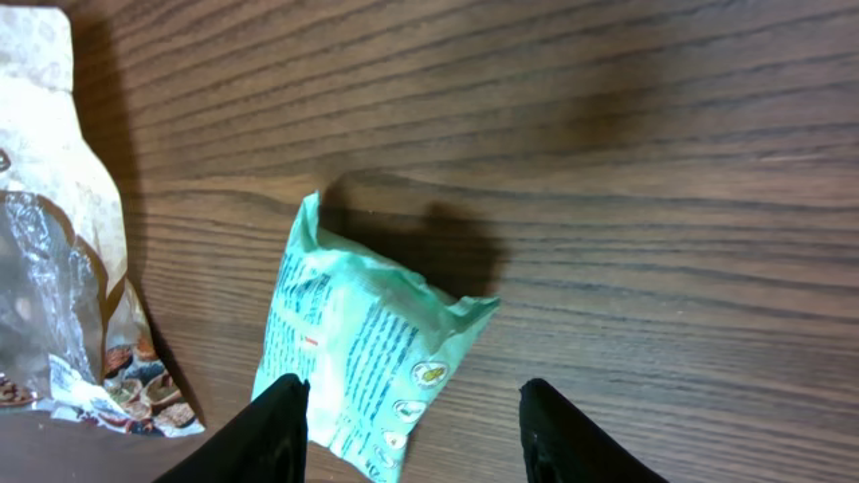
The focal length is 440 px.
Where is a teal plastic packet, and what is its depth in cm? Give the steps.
Pixel: (371, 333)
Opposite edges: (274, 296), (438, 391)
Size in pixels = sqrt((438 - 274)^2 + (391 - 296)^2) = 190 px
Real size: about 6.6 cm
Distance from the camera = focal length * real size / size in pixels = 440 * 6.6 / 190 = 15.3 cm
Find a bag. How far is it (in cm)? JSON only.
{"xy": [82, 368], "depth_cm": 20.9}
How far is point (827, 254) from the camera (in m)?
0.116
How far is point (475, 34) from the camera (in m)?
0.124
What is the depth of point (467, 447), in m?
0.190
